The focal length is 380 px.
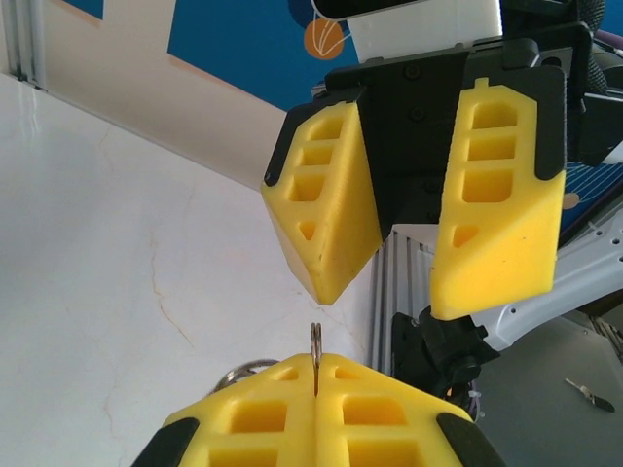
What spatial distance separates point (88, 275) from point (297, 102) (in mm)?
413

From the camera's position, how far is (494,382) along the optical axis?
0.586 metres

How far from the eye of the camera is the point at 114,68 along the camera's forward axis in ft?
2.171

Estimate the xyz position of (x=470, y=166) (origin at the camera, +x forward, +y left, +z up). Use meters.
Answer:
(0.093, -0.039, 0.016)

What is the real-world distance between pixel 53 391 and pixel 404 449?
1.323ft

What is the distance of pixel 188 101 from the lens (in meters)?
0.677

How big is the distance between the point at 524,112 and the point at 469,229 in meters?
0.038

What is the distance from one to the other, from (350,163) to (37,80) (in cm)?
80.2

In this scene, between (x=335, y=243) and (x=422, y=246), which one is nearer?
(x=335, y=243)

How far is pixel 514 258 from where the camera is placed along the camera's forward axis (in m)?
0.084

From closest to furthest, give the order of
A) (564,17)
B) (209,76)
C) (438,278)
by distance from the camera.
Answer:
1. (438,278)
2. (564,17)
3. (209,76)

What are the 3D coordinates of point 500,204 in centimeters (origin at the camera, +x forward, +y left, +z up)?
(8.5, -4.2, 0.6)

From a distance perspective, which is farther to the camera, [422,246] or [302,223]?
[422,246]

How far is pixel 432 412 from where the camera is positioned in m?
0.065

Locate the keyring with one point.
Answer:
(314, 342)

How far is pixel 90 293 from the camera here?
1.409ft

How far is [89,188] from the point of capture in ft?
1.749

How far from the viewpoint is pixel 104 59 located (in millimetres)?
655
